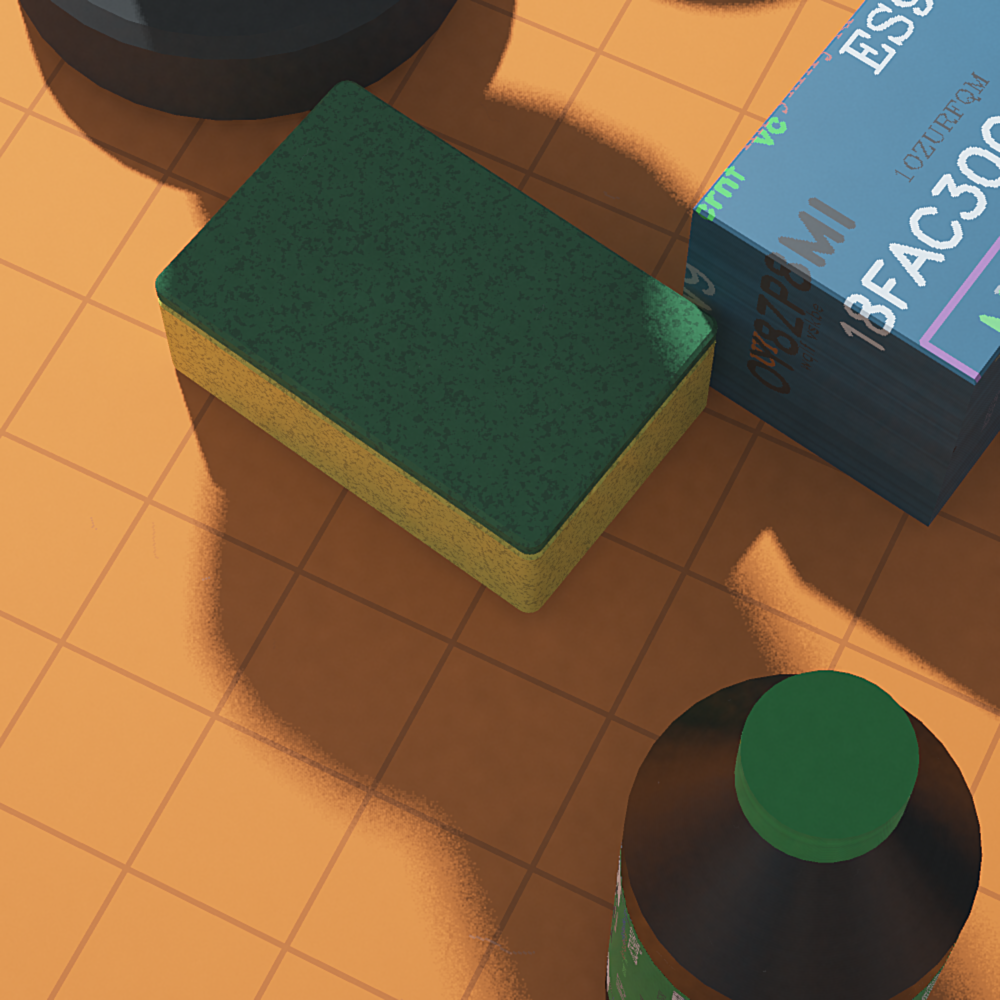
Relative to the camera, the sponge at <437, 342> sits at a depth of 634 mm.
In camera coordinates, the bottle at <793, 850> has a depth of 474 mm.
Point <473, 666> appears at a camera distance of 644 mm.
